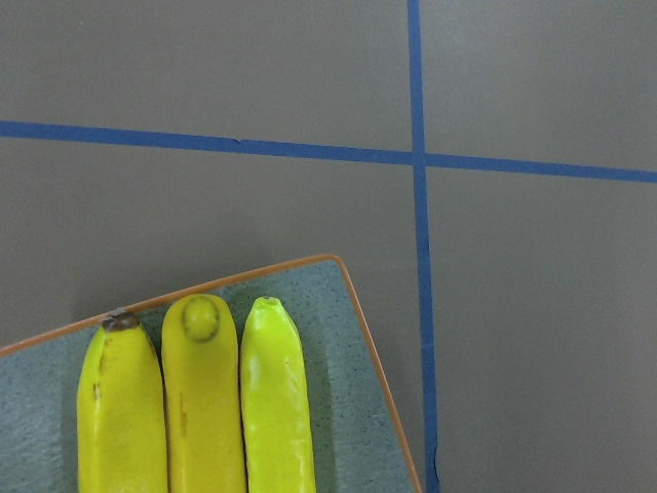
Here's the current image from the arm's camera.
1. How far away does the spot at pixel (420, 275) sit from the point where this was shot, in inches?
about 13.7 in
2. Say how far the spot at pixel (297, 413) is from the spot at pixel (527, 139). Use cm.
about 28.5 cm
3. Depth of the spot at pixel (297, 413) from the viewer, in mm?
about 244 mm
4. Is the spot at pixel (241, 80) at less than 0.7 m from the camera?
yep
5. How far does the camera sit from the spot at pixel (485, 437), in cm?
about 34.3 cm
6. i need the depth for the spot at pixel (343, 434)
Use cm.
about 26.9 cm
